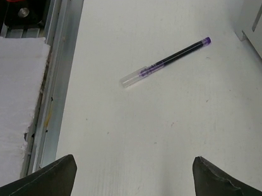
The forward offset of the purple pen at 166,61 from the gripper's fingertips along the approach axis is 22 cm.
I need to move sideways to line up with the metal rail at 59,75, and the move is 13 cm left.
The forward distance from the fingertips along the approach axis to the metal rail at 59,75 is 24 cm.
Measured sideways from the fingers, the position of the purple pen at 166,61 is 4 cm right.
